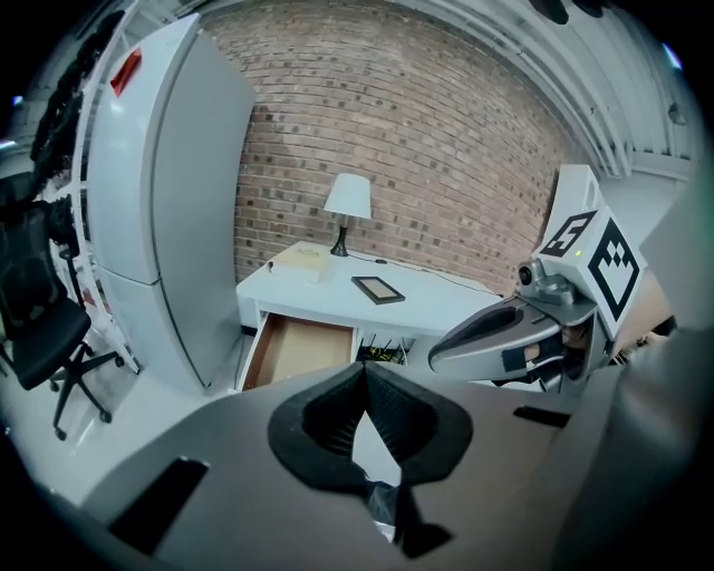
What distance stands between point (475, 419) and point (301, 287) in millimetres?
456

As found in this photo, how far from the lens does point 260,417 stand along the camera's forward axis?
0.160 feet

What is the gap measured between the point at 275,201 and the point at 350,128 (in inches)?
21.80

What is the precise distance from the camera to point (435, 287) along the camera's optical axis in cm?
72.1

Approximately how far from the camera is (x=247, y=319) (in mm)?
1039

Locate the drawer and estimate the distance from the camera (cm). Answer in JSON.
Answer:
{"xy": [296, 346], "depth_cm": 54.2}

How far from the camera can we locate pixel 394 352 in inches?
46.17

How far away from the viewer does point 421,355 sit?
1.077m

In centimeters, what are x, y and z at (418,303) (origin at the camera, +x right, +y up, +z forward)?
(19.0, -6.6, 52.8)

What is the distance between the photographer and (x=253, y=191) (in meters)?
0.765

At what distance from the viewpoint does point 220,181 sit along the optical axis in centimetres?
55.2

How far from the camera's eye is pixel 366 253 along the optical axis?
97.9 cm

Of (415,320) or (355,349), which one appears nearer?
(415,320)

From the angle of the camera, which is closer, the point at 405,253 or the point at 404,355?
the point at 405,253

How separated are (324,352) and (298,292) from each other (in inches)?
10.11

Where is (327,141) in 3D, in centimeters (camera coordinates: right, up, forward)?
(-16.8, 73.1, 70.1)

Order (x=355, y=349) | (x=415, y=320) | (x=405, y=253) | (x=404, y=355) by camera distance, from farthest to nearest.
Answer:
(x=404, y=355)
(x=405, y=253)
(x=355, y=349)
(x=415, y=320)

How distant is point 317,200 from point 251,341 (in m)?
1.037
